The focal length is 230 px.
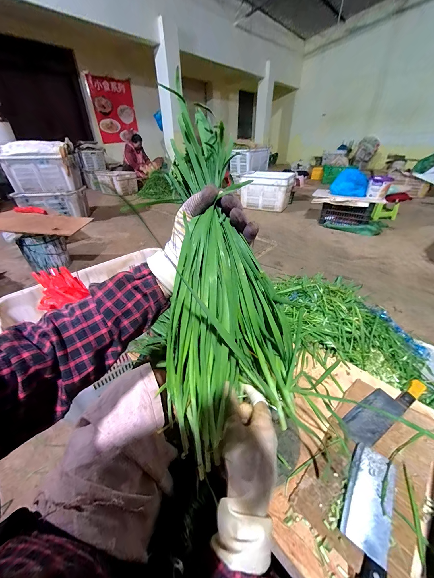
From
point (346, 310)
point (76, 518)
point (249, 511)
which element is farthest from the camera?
point (346, 310)

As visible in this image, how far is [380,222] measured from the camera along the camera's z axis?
2089 mm

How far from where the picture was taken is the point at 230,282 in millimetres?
275

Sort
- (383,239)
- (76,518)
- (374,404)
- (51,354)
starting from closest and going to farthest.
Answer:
1. (51,354)
2. (76,518)
3. (374,404)
4. (383,239)

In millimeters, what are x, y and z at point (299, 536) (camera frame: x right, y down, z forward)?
(137, 414, 377)

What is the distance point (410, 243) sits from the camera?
1.777 meters

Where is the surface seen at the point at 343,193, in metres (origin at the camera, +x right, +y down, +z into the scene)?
(1.128, -0.847, 2.005)

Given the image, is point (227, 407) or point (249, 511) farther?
point (227, 407)

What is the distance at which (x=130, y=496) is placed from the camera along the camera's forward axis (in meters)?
0.357

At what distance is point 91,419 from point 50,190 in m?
2.371

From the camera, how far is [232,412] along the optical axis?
27.5 cm

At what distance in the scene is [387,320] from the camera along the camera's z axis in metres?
1.041

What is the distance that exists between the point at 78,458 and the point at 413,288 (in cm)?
166.9

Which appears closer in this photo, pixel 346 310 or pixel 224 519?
pixel 224 519

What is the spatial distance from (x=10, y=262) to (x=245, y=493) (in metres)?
2.122

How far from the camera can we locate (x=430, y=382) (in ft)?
2.665

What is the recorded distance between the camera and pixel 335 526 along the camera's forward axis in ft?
1.222

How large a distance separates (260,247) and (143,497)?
1630mm

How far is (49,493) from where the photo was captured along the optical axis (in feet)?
1.128

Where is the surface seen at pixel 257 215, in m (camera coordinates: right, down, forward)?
(0.454, -0.827, 2.544)

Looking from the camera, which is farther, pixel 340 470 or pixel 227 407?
pixel 340 470

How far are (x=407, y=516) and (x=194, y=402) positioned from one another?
0.448 m

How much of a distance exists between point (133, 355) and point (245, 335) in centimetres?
53.0
